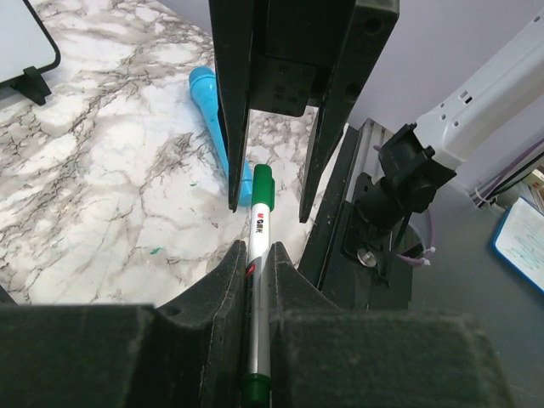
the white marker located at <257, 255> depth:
5.2 in
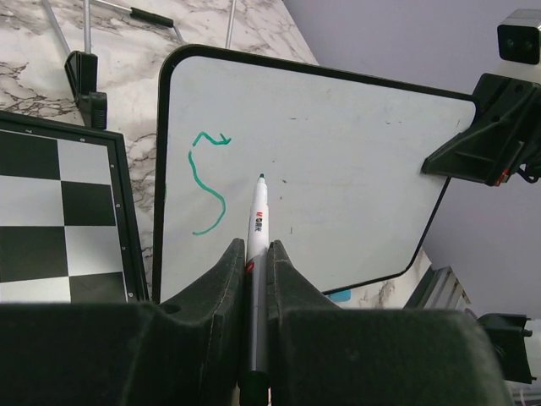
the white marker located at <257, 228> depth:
6.2 in
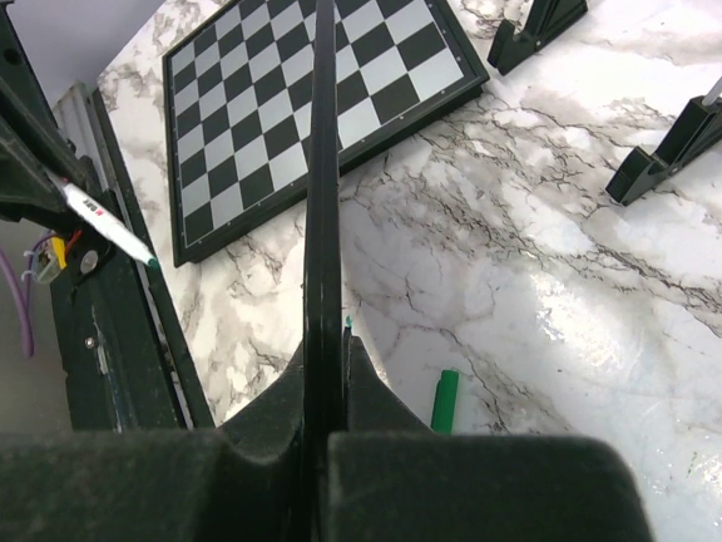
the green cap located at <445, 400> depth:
12.0 in
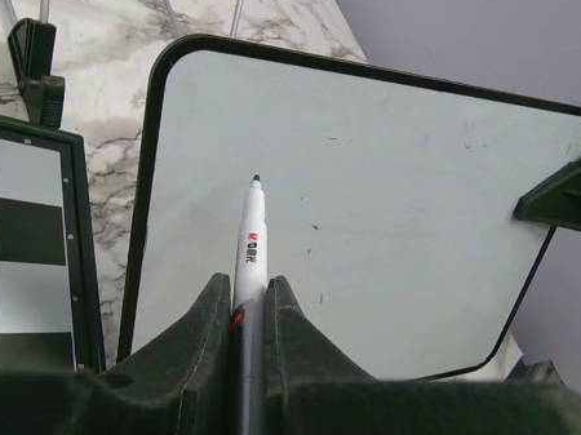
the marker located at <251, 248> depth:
6.3 in
